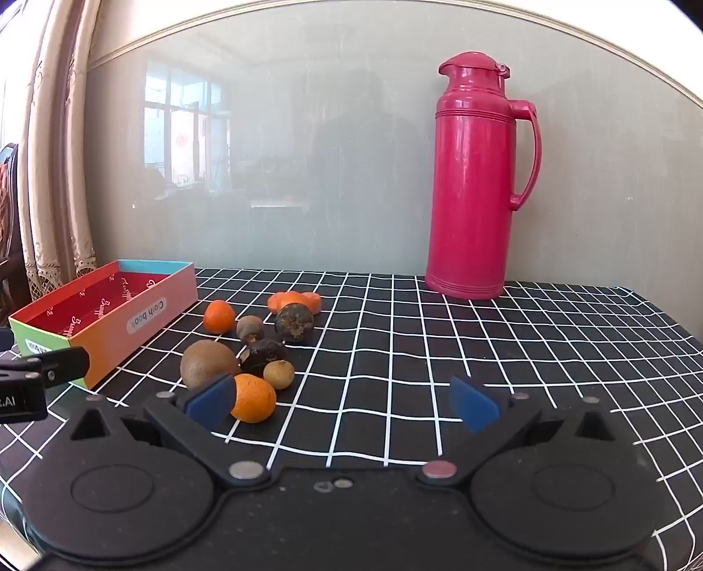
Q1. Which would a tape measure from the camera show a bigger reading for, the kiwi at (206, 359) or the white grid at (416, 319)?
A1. the white grid

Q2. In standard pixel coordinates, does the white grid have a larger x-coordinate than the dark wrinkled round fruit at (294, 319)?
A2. yes

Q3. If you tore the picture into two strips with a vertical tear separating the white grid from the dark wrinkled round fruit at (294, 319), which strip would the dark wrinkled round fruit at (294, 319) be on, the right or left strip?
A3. left

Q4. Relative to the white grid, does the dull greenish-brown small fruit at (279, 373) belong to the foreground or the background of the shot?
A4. the foreground

